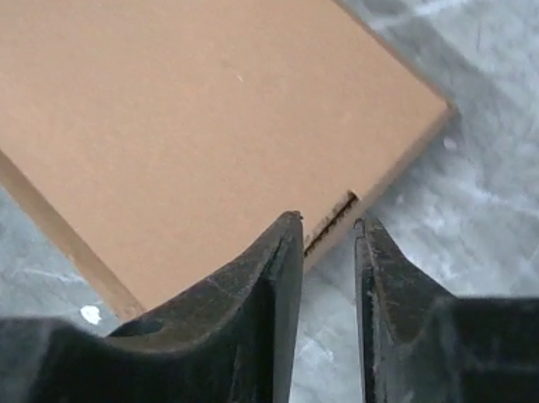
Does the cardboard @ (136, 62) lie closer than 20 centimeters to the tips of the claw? Yep
